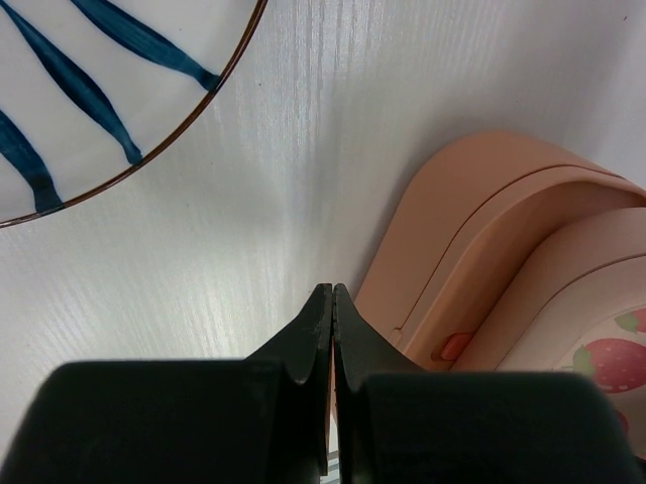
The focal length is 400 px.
Question: Quick one: depth of the surface at column 194, row 154?
Answer: Roughly 0.137 m

Question: Work out how far the surface at column 49, row 325 is from the surface at column 420, row 304.
Answer: Roughly 0.148 m

Question: From this vantage point, how far off is the surface at column 420, row 304?
Answer: Roughly 0.153 m

Question: Is the surface at column 414, row 414 or is the surface at column 49, row 325 the farther one from the camera?
Answer: The surface at column 49, row 325

Question: How far is it from the surface at column 414, row 414 over to the surface at column 245, row 141?
Answer: Roughly 0.125 m

